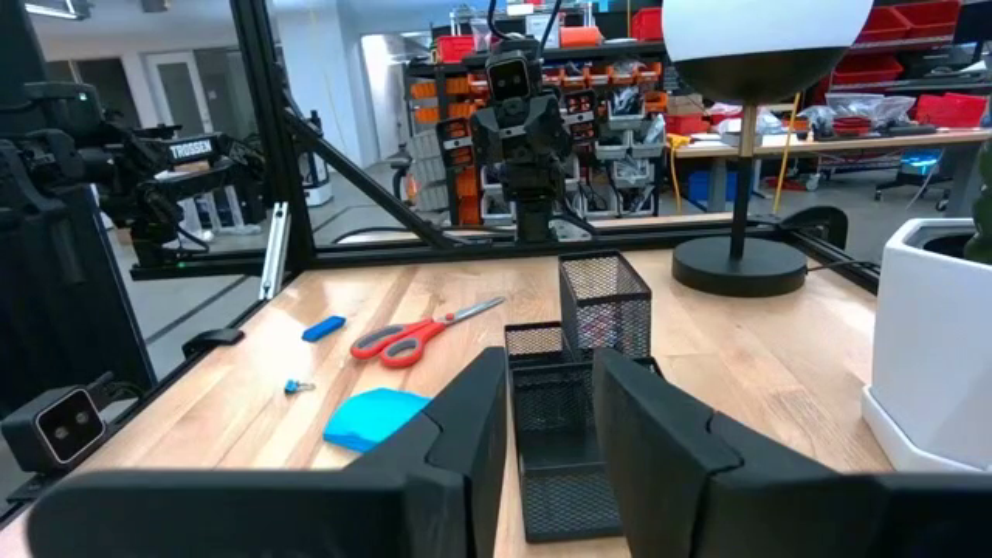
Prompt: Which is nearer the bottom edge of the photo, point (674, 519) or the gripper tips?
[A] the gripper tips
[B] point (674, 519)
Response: [B]

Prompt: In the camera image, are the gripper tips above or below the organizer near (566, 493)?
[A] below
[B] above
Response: [B]

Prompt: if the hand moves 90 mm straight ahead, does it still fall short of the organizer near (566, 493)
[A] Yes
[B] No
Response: [A]

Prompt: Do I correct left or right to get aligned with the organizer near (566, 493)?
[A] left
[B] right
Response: [B]

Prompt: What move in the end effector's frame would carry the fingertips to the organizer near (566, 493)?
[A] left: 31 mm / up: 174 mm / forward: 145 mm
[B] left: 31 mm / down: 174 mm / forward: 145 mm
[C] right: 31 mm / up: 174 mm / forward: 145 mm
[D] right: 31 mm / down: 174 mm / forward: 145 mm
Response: [D]

